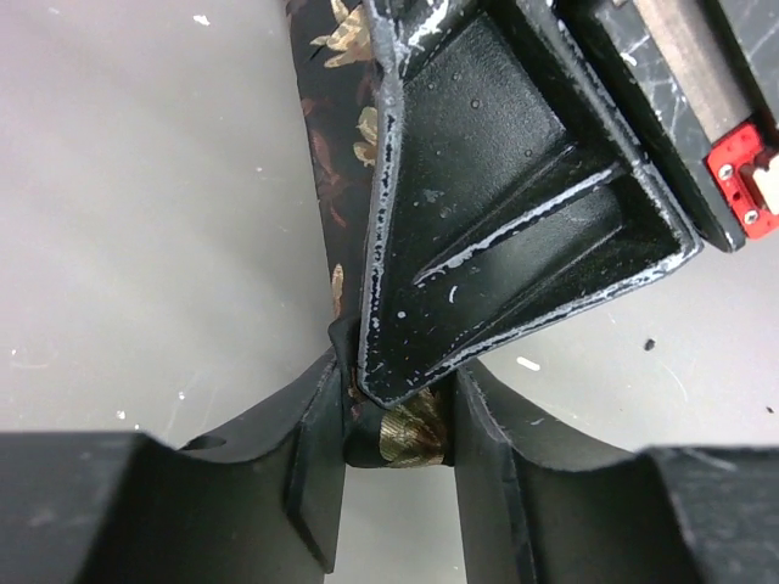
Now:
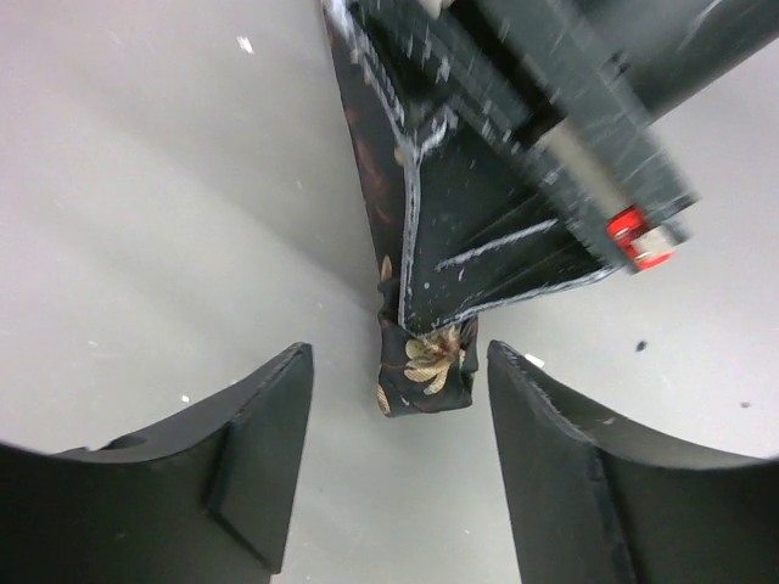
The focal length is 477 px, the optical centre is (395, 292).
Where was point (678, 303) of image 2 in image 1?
[688, 296]
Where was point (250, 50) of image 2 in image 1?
[206, 23]
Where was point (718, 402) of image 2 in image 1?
[739, 407]
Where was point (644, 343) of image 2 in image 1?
[653, 341]
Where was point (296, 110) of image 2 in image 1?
[258, 90]
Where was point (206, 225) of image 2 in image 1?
[154, 216]
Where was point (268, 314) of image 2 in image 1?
[223, 315]
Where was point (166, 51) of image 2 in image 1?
[113, 27]
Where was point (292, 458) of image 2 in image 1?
on the gripper
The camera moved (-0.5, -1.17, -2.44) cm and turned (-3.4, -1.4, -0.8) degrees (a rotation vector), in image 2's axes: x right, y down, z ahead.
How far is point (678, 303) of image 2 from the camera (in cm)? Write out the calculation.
Match in image 1: (688, 296)
Lens distortion: small
Without the rotation = (688, 296) rotated by (3.4, 1.4, 0.8) degrees = (705, 272)
Shift in y = 272 - 303 = -31 px
Pixels from centre = 272 - 292 = -20 px
Depth = (focal length * move down - pixels from centre * move ahead) / shift = (477 * (-1.17) - (-20) * (-2.44)) / (-31) = (-558.09 - 48.8) / (-31) = -606.89 / (-31) = 19.6 cm
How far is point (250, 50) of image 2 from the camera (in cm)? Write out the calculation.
Match in image 1: (206, 23)
Lens distortion: small
Without the rotation = (206, 23) rotated by (3.4, 1.4, 0.8) degrees = (217, -15)
Shift in y = -15 - 50 = -65 px
Pixels from centre = -15 - 292 = -307 px
Depth = (focal length * move down - pixels from centre * move ahead) / shift = (477 * (-1.17) - (-307) * (-2.44)) / (-65) = (-558.09 - 749.08) / (-65) = -1307.17 / (-65) = 20.1 cm
